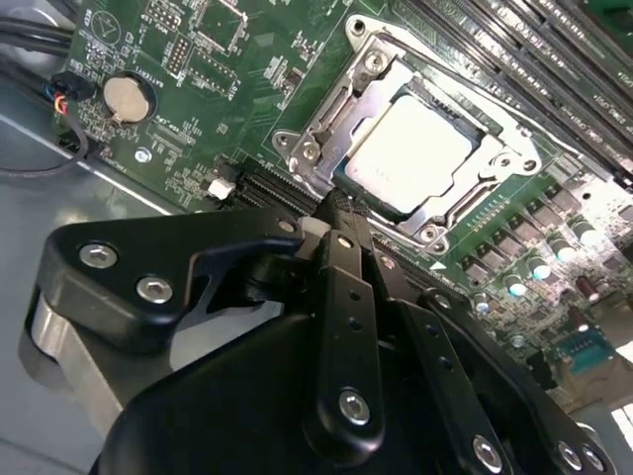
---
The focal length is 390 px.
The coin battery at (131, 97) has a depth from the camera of 17 centimeters.
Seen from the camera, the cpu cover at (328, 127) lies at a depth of 17 centimeters.
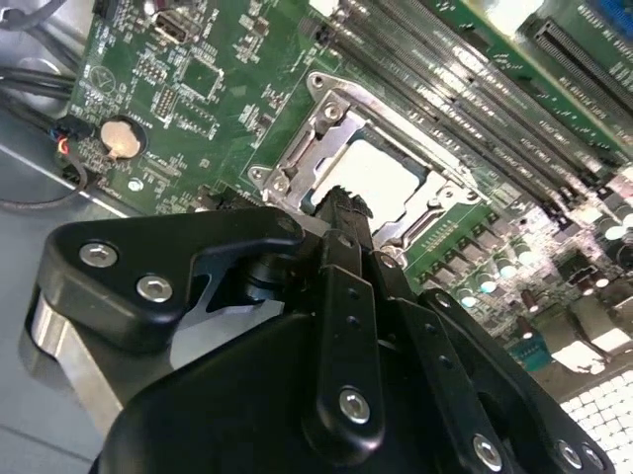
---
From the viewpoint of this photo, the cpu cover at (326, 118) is 18 centimeters away.
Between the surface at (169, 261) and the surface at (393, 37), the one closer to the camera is the surface at (169, 261).
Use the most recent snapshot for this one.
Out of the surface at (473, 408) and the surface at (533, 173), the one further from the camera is the surface at (533, 173).
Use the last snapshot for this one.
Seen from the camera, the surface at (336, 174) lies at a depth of 19 centimeters.
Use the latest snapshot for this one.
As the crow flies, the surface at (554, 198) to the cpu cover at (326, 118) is 12 centimeters.
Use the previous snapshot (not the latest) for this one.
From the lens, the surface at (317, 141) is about 17 centimeters away.
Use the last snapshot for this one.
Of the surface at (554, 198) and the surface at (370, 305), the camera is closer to the surface at (370, 305).
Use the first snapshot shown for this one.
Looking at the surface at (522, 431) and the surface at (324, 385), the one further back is the surface at (522, 431).
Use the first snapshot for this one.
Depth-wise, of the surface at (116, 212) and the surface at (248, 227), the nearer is the surface at (248, 227).
